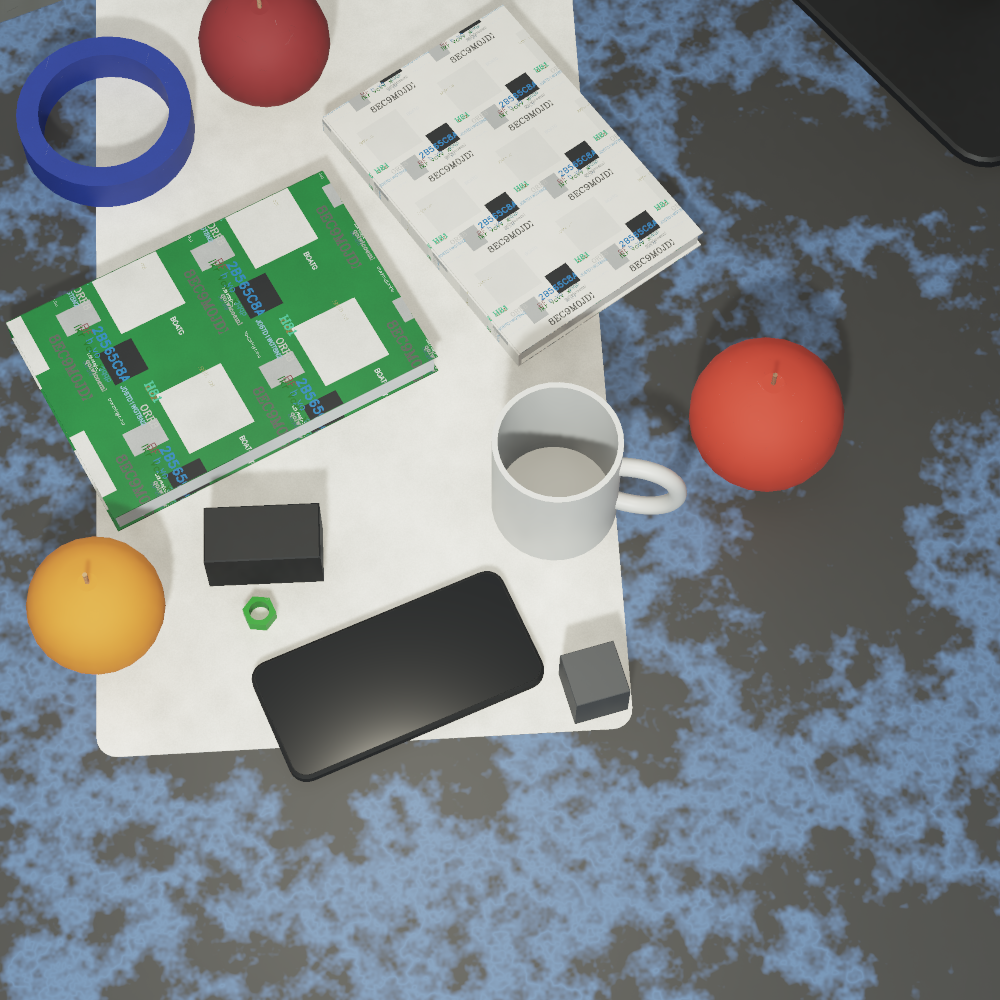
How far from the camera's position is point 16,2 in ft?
6.30

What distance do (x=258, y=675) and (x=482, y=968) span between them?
19.7 cm

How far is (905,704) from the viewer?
1.43 meters

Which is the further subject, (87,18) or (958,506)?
(87,18)

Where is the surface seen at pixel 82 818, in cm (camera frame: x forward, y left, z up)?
(140.3, 22.0, -16.7)

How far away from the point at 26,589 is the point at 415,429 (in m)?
0.23

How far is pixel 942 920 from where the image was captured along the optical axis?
54.46 inches

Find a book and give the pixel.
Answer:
[511,184]

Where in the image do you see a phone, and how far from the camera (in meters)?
(397,676), 1.426 meters

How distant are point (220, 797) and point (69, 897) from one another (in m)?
0.09

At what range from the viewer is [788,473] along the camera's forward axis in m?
1.43

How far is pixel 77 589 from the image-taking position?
138.2 centimetres

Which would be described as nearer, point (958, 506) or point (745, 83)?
point (958, 506)

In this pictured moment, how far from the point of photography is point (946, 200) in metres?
1.55

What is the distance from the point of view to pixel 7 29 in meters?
1.60

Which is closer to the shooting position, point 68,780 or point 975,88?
point 68,780

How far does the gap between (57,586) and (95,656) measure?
1.63 inches

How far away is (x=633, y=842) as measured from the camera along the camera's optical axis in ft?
4.59

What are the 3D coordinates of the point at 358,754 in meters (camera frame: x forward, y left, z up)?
(1.409, 0.075, -0.134)
